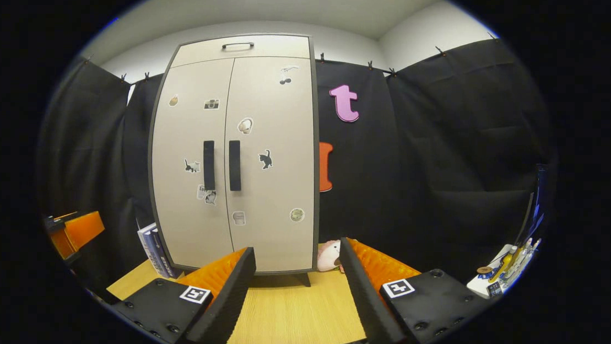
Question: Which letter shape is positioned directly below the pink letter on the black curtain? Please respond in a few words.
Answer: The orange letter shape.

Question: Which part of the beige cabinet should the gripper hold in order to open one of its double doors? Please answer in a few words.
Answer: The door's black vertical handle.

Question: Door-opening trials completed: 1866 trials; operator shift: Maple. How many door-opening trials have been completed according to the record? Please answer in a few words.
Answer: 1866 trials.

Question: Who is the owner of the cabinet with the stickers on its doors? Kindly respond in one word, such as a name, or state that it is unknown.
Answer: Unknown

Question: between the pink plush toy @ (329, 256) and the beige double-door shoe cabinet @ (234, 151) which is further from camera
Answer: The pink plush toy.

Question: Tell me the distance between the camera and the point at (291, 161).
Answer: 20.3 in.

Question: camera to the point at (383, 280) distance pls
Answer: 3.3 in.

